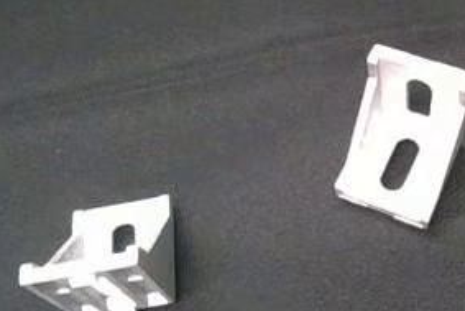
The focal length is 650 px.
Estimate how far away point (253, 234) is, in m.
0.231
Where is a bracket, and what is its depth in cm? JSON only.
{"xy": [115, 264], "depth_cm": 18.8}
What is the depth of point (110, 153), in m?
0.252
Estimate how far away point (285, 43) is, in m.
0.270
